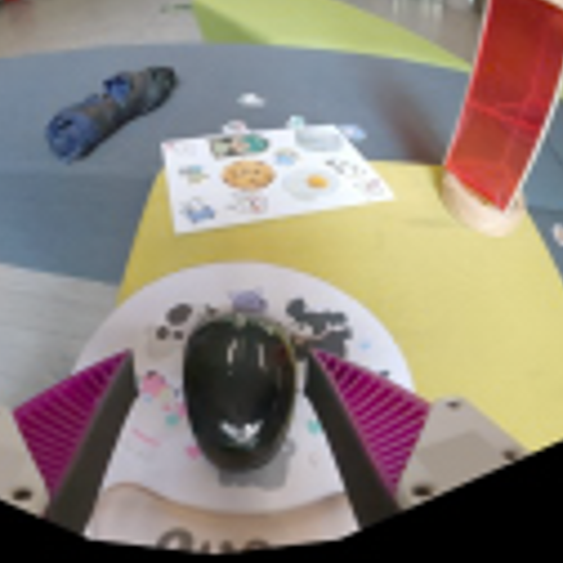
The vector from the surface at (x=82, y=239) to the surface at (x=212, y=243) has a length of 40.5 centimetres.
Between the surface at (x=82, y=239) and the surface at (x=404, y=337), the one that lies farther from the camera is the surface at (x=82, y=239).
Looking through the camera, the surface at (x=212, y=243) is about 31.4 centimetres away.
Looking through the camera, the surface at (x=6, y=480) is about 6.3 centimetres away.
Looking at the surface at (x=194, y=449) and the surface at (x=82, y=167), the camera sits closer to the surface at (x=194, y=449).
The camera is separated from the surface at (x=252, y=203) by 34.6 centimetres.
